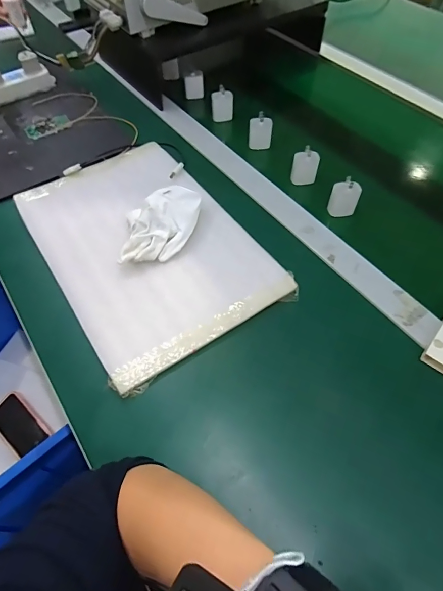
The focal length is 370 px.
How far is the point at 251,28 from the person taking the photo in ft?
2.690

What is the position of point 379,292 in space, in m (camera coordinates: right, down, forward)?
(0.214, -0.004, 0.503)

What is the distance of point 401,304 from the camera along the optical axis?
498 millimetres

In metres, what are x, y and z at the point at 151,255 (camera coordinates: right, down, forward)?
(-0.100, -0.058, 0.525)

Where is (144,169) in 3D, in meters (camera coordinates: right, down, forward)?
(-0.135, -0.220, 0.644)

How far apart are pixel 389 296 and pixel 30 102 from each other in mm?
814

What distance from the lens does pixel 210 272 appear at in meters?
0.518

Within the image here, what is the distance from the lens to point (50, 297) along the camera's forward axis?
499 millimetres

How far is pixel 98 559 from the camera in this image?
0.242m

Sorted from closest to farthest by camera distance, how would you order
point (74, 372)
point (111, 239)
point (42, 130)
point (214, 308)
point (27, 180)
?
point (74, 372) < point (214, 308) < point (111, 239) < point (27, 180) < point (42, 130)

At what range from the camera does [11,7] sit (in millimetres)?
781

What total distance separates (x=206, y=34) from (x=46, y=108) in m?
0.368

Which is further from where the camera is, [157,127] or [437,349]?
[157,127]

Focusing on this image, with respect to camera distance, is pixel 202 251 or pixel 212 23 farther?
pixel 212 23

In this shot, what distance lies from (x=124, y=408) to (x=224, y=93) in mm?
622

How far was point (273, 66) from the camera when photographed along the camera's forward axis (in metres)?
0.909

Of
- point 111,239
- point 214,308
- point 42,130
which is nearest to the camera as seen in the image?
point 214,308

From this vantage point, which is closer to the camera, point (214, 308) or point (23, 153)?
point (214, 308)

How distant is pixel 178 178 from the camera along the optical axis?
636mm

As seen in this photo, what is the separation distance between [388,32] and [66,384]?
4.537 feet

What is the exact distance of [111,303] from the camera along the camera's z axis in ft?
1.617

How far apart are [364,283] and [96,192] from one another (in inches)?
17.56

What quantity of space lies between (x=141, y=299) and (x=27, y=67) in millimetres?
635
